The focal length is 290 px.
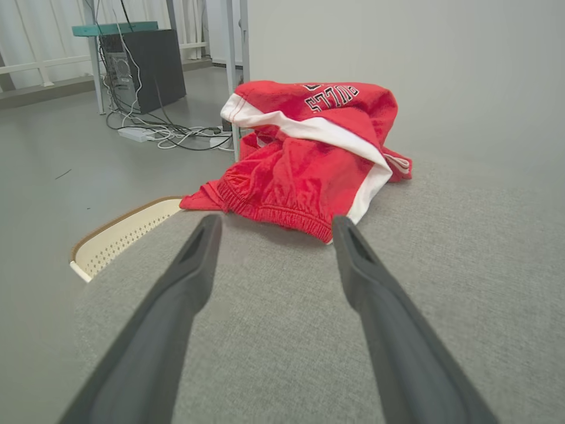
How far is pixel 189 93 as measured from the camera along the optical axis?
2.031m

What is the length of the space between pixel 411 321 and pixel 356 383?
13.7 cm

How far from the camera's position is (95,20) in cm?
137.4

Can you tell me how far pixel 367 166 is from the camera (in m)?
0.280

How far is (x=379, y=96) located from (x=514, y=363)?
25.8cm

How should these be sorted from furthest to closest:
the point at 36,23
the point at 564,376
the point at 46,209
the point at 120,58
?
the point at 36,23 → the point at 120,58 → the point at 46,209 → the point at 564,376

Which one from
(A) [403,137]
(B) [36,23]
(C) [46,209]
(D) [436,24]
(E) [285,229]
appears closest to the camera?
(E) [285,229]

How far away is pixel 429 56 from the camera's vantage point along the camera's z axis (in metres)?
0.625

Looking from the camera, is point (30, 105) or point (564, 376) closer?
point (564, 376)

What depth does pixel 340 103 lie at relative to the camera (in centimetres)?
29.4

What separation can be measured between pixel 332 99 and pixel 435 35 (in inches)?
19.54

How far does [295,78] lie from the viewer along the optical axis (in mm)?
826

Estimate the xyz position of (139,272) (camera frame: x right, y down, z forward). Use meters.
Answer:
(-0.127, 0.054, 0.258)

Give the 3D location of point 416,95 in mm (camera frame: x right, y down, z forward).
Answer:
(323, -281, 676)

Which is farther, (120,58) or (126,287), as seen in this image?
(120,58)

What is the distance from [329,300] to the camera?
221mm

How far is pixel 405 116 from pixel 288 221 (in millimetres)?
610

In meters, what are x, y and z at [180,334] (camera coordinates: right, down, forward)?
(-0.024, 0.029, 0.070)

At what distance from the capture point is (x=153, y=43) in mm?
1513

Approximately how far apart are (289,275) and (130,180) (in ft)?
3.652

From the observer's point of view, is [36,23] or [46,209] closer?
[46,209]

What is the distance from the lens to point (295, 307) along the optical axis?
0.217 meters

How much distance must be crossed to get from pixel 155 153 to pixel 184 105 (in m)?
0.626
